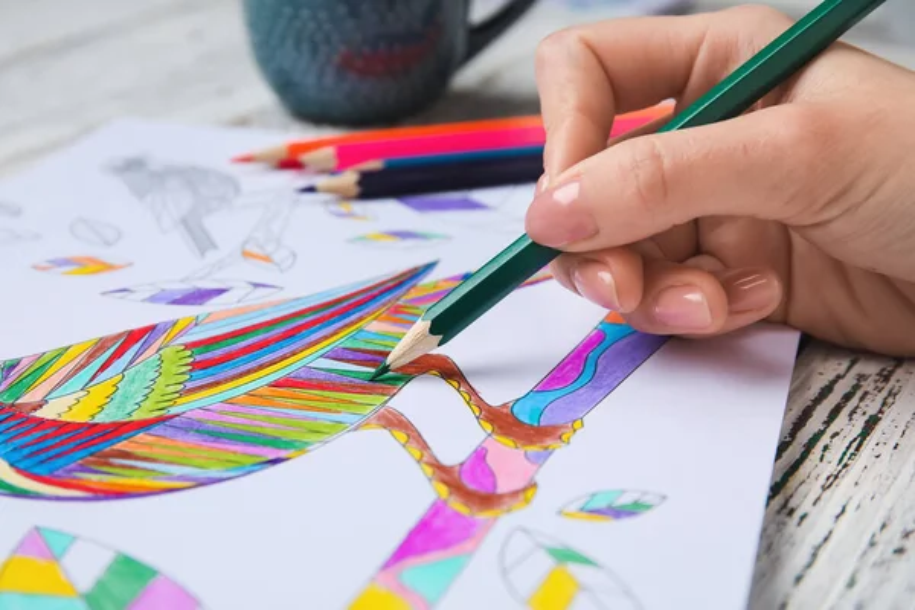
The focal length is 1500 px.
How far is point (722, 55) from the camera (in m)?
0.44
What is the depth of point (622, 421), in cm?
38.5
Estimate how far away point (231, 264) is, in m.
0.46
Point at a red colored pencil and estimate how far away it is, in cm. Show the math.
Pixel: (447, 144)
Edges: (279, 165), (667, 113)
Span in the image = √((667 - 279)² + (165 - 113)²) = 391 px
Actual span ≈ 13.5 cm
Distance = focal length · actual span / span in the image = 1500 · 13.5 / 391 = 51.8 cm
